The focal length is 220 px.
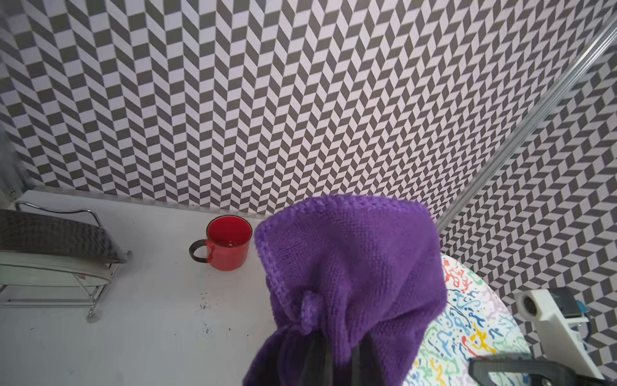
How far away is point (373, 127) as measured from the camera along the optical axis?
1.850ft

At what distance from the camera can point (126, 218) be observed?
493mm

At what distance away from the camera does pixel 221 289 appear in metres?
0.459

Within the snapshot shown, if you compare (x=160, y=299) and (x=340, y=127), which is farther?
(x=340, y=127)

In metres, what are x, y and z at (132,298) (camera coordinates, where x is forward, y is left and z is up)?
(0.391, 0.338, -0.168)

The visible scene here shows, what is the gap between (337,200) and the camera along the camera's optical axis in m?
0.086

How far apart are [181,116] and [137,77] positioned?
8.9 centimetres

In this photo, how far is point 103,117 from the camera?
0.426 m

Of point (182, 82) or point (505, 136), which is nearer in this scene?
point (182, 82)

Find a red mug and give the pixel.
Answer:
(228, 242)

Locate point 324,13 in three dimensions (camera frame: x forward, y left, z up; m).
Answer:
(0.403, -0.011, 0.328)

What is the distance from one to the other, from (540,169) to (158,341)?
97.6cm

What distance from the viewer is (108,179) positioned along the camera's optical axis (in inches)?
19.74

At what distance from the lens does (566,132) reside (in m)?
0.564

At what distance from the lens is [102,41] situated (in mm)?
362

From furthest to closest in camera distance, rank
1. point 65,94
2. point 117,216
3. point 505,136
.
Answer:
point 505,136
point 117,216
point 65,94

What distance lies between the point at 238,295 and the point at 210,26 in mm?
489

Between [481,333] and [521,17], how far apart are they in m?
0.600
